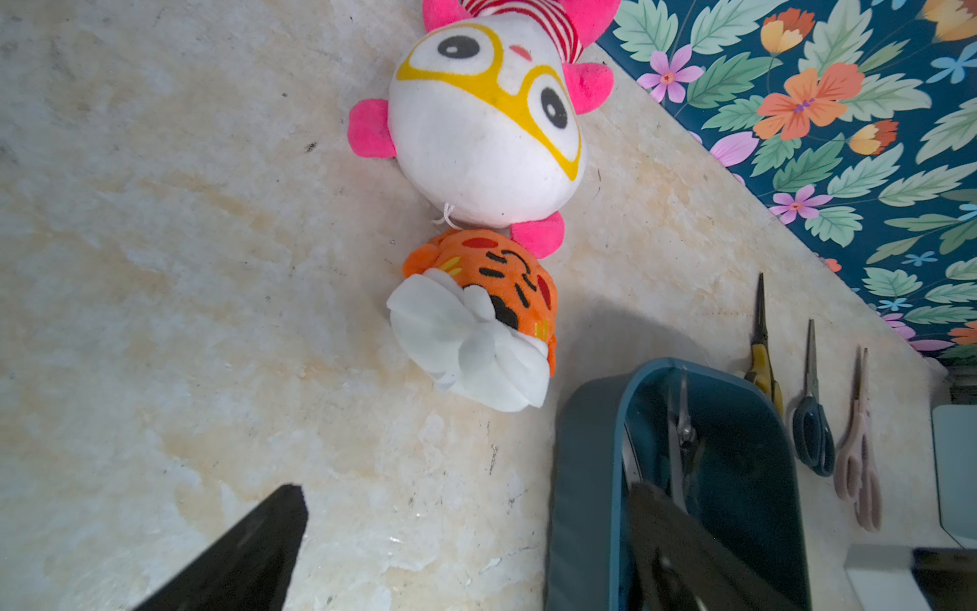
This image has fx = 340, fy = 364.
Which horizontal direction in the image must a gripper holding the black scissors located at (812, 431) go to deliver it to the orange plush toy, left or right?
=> Left
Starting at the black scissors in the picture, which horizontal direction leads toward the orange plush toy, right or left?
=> Left
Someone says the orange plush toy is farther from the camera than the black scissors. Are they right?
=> No
